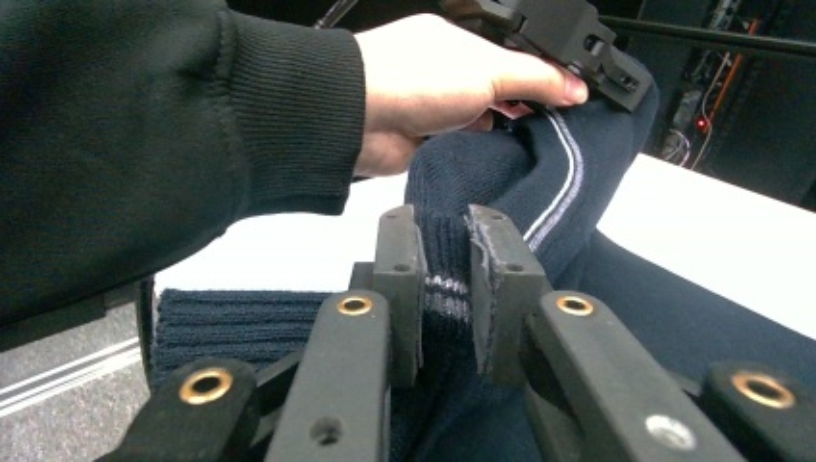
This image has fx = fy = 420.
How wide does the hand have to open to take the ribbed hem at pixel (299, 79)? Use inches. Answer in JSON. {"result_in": 2.0}
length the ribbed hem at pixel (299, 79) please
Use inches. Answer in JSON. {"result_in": 2.9}
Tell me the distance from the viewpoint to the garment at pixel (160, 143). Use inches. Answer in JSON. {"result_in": 5.2}
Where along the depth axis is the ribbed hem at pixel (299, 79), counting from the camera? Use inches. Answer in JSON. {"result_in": 6.2}
